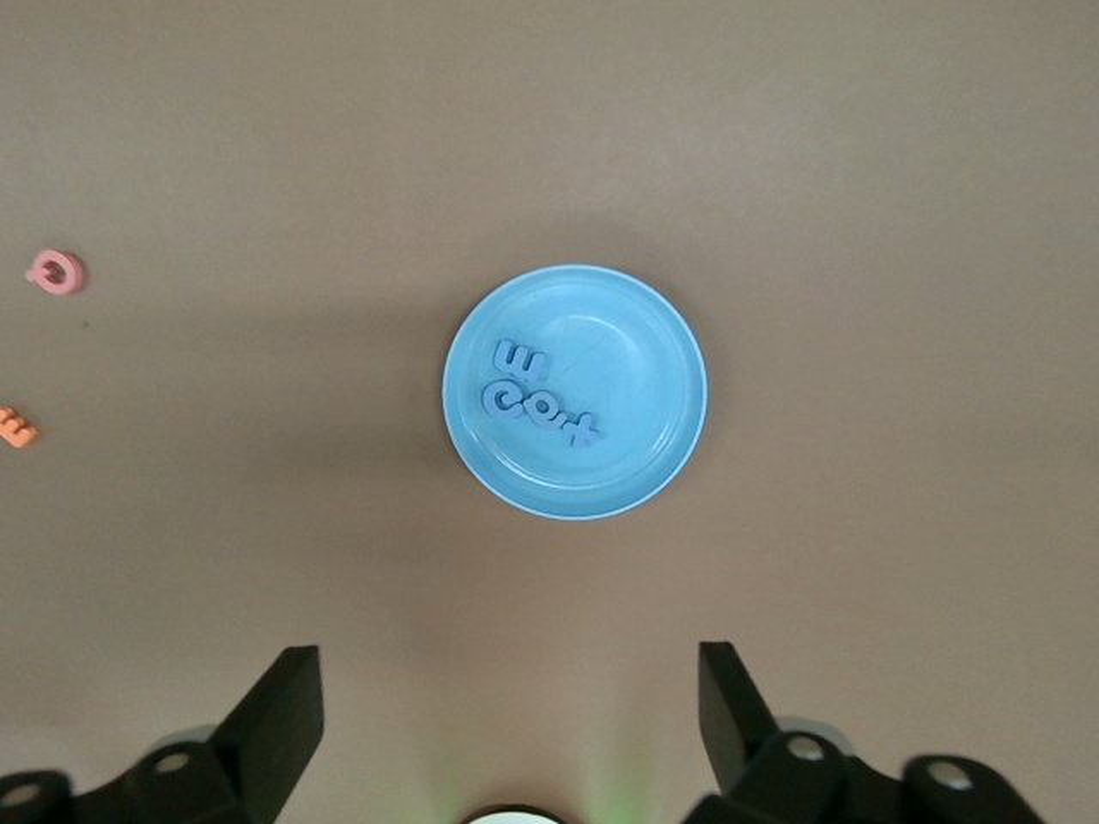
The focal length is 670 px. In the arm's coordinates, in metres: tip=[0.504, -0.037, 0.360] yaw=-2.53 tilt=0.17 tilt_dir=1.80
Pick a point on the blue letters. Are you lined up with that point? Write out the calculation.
Blue letters: pixel (540, 399)
Where the gripper would land: (563, 365)
Error right in the picture ~ -0.018 m
Error up in the picture ~ -0.026 m
Picture right, in the arm's axes = (cos(yaw), sin(yaw)) = (cos(-2.53), sin(-2.53)) = (-0.819, -0.574)
Picture up, in the arm's axes = (-sin(yaw), cos(yaw)) = (0.574, -0.819)
Move = error right * picture right + error up * picture up = -0.018 * (-0.819, -0.574) + (-0.026) * (0.574, -0.819) = (0.000, 0.032) m
Goal = tip + move = (0.504, -0.037) + (0.000, 0.032) = (0.504, -0.005) m
Distance to move = sqrt(0.000**2 + 0.032**2) = 0.032 m
Lined up (within 0.02 m)? 0.032 >= 0.02, so no
